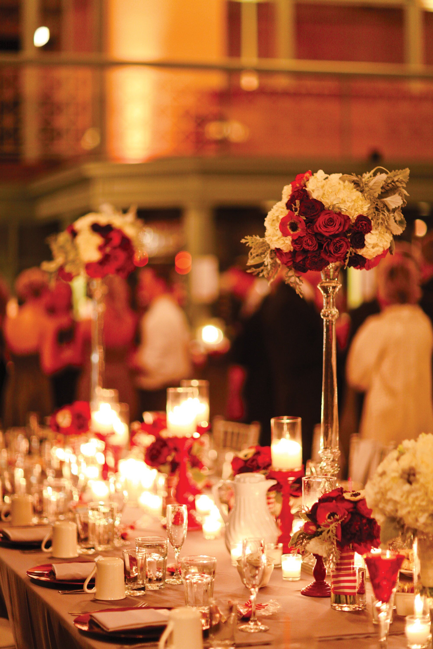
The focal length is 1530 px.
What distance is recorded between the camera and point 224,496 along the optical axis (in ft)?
15.7

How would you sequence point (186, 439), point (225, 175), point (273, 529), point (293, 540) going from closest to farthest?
point (293, 540) → point (273, 529) → point (186, 439) → point (225, 175)

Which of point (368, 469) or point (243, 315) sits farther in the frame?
point (243, 315)

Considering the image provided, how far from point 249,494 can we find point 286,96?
1436 centimetres

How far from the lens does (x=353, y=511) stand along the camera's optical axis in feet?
11.5

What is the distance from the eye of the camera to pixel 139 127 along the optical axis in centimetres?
1770

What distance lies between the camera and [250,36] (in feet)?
61.1

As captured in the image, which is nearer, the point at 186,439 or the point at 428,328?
the point at 186,439

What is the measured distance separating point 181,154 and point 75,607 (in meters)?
14.1

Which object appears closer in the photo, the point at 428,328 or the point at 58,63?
the point at 428,328

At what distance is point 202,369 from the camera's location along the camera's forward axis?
13897 millimetres

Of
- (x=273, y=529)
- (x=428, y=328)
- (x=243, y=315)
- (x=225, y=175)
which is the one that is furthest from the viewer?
(x=225, y=175)

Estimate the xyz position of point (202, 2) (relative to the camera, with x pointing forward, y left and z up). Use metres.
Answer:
(18.53, 0.17, 3.92)

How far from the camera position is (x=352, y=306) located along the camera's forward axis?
56.0 ft

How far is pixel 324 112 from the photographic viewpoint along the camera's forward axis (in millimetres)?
18508

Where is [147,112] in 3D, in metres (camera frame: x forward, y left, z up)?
(17.78, 0.81, 2.47)

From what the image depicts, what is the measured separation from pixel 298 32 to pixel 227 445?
11425 millimetres

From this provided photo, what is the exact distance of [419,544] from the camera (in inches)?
127

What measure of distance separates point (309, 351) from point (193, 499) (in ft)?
14.1

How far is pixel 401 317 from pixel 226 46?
11.4 metres

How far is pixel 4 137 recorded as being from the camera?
18.3m

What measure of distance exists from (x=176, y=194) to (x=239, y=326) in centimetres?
600

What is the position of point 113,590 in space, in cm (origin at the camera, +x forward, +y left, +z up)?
(369, 25, -64)
